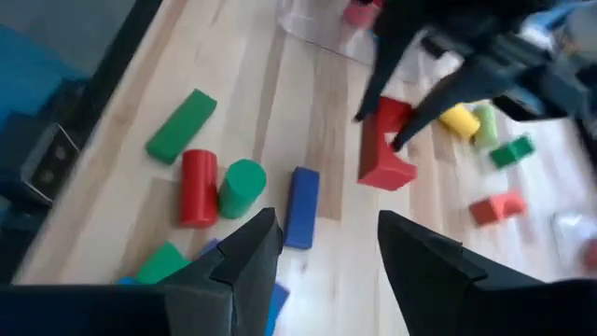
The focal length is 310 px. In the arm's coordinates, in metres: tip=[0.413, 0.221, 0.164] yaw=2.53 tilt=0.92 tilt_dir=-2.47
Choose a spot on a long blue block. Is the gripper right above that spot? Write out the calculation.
Long blue block: pixel (301, 214)
Spot straight below the gripper: (244, 284)
Gap right in the image ≈ 0.043 m
Gap up in the image ≈ 0.061 m
Image right, in the arm's axes = (cos(yaw), sin(yaw)) = (cos(2.53), sin(2.53)) = (-0.819, 0.574)
Image up, in the arm's axes = (-sin(yaw), cos(yaw)) = (-0.574, -0.819)
Move = gap right × image right + gap up × image up = 0.043 × (-0.819, 0.574) + 0.061 × (-0.574, -0.819) = (-0.070, -0.025) m
Goal = tip + move = (0.413, 0.221) + (-0.070, -0.025) = (0.343, 0.196) m
Distance to move = √((-0.070)² + (-0.025)²) = 0.074 m
Lined up (within 0.02 m)? 0.074 ≥ 0.02, so no
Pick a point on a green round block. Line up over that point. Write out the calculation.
Green round block: pixel (243, 185)
Spot straight below the gripper: (244, 284)
Gap right in the image ≈ -0.019 m
Gap up in the image ≈ 0.058 m
Image right, in the arm's axes = (cos(yaw), sin(yaw)) = (cos(2.53), sin(2.53)) = (-0.819, 0.574)
Image up, in the arm's axes = (-sin(yaw), cos(yaw)) = (-0.574, -0.819)
Move = gap right × image right + gap up × image up = -0.019 × (-0.819, 0.574) + 0.058 × (-0.574, -0.819) = (-0.018, -0.058) m
Goal = tip + move = (0.413, 0.221) + (-0.018, -0.058) = (0.395, 0.163) m
Distance to move = √((-0.018)² + (-0.058)²) = 0.061 m
Lined up before moving (within 0.02 m)? 0.061 ≥ 0.02, so no
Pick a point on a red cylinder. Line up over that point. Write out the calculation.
Red cylinder: pixel (200, 160)
Spot straight below the gripper: (244, 284)
Gap right in the image ≈ -0.051 m
Gap up in the image ≈ 0.087 m
Image right, in the arm's axes = (cos(yaw), sin(yaw)) = (cos(2.53), sin(2.53)) = (-0.819, 0.574)
Image up, in the arm's axes = (-sin(yaw), cos(yaw)) = (-0.574, -0.819)
Move = gap right × image right + gap up × image up = -0.051 × (-0.819, 0.574) + 0.087 × (-0.574, -0.819) = (-0.008, -0.101) m
Goal = tip + move = (0.413, 0.221) + (-0.008, -0.101) = (0.405, 0.120) m
Distance to move = √((-0.008)² + (-0.101)²) = 0.101 m
Lined up before moving (within 0.02 m)? 0.101 ≥ 0.02, so no
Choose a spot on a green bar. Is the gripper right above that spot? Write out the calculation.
Green bar: pixel (169, 141)
Spot straight below the gripper: (244, 284)
Gap right in the image ≈ -0.079 m
Gap up in the image ≈ 0.106 m
Image right, in the arm's axes = (cos(yaw), sin(yaw)) = (cos(2.53), sin(2.53)) = (-0.819, 0.574)
Image up, in the arm's axes = (-sin(yaw), cos(yaw)) = (-0.574, -0.819)
Move = gap right × image right + gap up × image up = -0.079 × (-0.819, 0.574) + 0.106 × (-0.574, -0.819) = (0.004, -0.132) m
Goal = tip + move = (0.413, 0.221) + (0.004, -0.132) = (0.417, 0.089) m
Distance to move = √(0.004² + (-0.132)²) = 0.132 m
Lined up (within 0.02 m)? 0.132 ≥ 0.02, so no
